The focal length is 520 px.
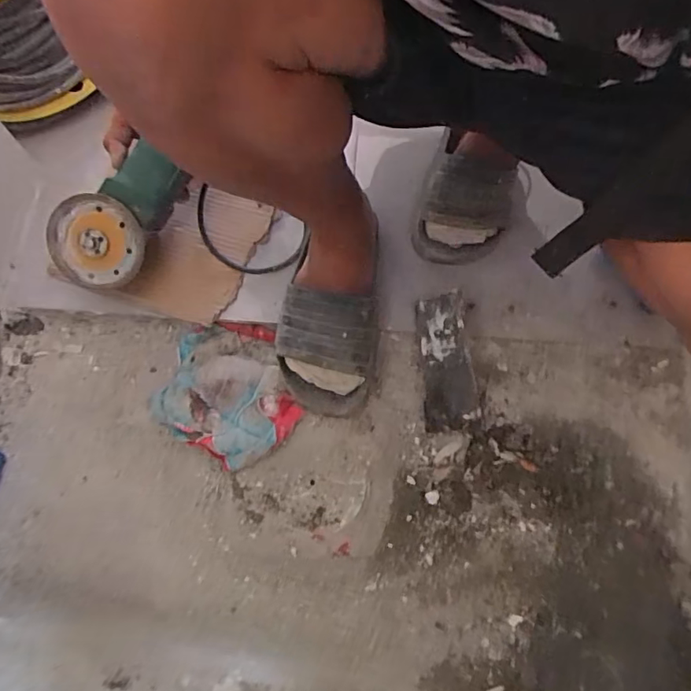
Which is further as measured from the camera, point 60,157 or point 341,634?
point 60,157

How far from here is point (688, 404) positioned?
525 mm

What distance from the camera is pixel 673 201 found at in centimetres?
34.9

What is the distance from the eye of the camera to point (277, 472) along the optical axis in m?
0.514

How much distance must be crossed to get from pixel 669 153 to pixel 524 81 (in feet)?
0.416

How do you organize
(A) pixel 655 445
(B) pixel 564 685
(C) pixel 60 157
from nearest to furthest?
(B) pixel 564 685 → (A) pixel 655 445 → (C) pixel 60 157

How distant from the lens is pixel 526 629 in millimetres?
485

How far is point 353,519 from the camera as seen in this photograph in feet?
1.650

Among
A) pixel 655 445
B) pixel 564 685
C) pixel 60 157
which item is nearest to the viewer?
pixel 564 685

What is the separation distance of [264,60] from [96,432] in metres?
0.452

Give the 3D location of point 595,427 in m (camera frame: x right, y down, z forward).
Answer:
(0.264, 0.087, 0.549)

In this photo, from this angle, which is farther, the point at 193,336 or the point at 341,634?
the point at 193,336

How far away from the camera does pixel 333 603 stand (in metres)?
0.497

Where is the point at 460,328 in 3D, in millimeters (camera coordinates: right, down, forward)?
(114, -17, 512)

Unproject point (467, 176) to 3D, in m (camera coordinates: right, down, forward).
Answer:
(0.134, -0.186, 0.572)

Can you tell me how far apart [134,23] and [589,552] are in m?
0.550

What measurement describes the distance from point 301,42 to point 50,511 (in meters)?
0.507

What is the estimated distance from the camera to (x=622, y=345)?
0.558 metres

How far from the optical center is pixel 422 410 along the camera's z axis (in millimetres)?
553

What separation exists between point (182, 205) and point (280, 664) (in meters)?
0.479

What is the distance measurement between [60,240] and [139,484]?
26.0 centimetres

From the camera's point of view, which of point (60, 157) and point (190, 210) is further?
point (60, 157)

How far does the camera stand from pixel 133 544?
518mm
